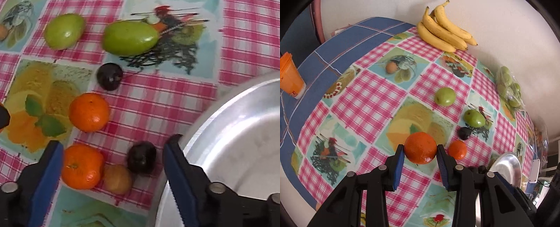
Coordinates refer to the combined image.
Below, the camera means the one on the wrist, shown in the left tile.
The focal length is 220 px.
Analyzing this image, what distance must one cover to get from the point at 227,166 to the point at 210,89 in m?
0.071

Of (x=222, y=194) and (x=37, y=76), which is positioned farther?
(x=37, y=76)

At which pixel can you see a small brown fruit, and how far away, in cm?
(117,179), 16.9 cm

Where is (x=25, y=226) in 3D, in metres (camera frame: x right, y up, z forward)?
(-0.037, -0.040, 0.061)

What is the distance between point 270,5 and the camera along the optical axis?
0.205 m

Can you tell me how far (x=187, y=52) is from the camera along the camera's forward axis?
0.697 ft

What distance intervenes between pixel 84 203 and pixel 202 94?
0.486 ft

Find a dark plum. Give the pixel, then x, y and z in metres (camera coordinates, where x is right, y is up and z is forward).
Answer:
(142, 157), at (0.002, -0.035, 0.169)

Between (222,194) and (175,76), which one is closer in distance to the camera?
(222,194)

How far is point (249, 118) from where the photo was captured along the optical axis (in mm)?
175

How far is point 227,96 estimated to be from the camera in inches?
6.27

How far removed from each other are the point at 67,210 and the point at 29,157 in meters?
0.073

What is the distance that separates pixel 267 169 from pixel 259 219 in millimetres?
115

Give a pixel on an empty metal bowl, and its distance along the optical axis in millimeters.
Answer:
(268, 82), 154 millimeters

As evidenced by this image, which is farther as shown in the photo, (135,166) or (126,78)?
(126,78)

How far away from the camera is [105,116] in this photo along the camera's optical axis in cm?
19.1

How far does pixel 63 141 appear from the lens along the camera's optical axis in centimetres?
21.2

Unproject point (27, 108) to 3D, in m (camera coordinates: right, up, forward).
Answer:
(-0.130, 0.004, 0.233)

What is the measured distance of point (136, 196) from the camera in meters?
0.183

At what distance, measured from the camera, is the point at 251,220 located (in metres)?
0.071
